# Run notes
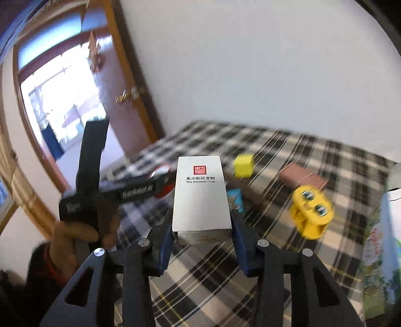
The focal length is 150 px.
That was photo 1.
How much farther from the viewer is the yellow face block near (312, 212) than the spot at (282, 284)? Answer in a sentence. My estimate is 0.076 m.
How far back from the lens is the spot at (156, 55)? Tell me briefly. Depth: 0.526 m.
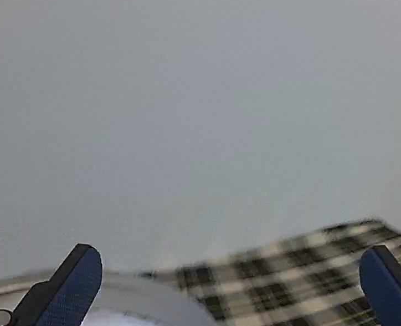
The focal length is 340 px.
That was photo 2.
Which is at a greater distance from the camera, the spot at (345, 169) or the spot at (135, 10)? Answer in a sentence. The spot at (345, 169) is farther.
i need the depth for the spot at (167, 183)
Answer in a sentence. That's 0.408 m.
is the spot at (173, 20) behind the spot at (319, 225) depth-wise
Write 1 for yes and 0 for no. 0
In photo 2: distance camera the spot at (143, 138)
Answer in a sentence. That's 0.394 m.
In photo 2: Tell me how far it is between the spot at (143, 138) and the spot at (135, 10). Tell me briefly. Close to 0.151 m.
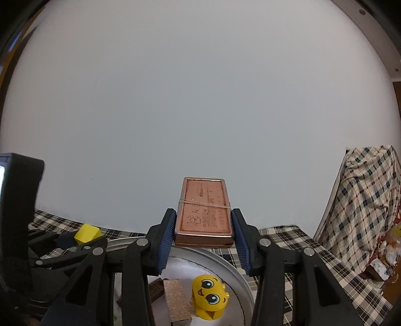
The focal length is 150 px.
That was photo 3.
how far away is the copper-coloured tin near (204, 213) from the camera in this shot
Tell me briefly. 0.118 m, roughly.
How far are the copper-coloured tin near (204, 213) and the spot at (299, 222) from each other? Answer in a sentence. My estimate is 0.492 m.
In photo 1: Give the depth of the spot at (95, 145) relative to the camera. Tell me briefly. Maybe 0.142 m.
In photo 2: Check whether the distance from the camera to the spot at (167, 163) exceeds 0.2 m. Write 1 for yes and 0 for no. 1
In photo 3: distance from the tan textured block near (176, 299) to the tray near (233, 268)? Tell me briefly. Straight line: 0.092 m.
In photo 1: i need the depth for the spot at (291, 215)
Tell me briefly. Around 0.161 m.
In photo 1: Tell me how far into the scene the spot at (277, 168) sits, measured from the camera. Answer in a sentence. I'd estimate 0.236 m.
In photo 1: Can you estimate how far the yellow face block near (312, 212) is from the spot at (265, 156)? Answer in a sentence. I'd say 0.164 m.
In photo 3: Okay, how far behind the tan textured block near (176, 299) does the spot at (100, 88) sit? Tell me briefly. Something like 0.143 m.
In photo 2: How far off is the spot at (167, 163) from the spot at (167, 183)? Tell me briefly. roughly 0.024 m
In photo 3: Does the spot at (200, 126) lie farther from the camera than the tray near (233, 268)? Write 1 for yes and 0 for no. 1
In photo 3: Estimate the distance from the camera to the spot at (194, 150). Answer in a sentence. That's 0.352 m.
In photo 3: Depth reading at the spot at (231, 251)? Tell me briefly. 0.327 m or so.
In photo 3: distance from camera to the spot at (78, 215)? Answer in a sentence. I'd say 0.340 m.
